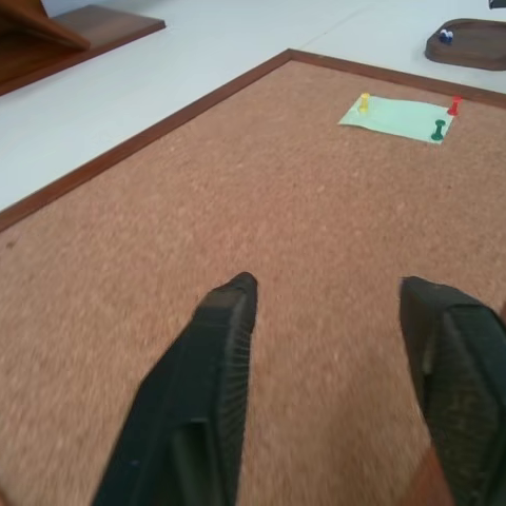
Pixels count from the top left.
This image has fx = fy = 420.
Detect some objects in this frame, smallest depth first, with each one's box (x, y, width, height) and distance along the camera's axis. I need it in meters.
green paper note: [339, 96, 114, 48], 0.300 m
blue push pin: [439, 28, 14, 17], 0.401 m

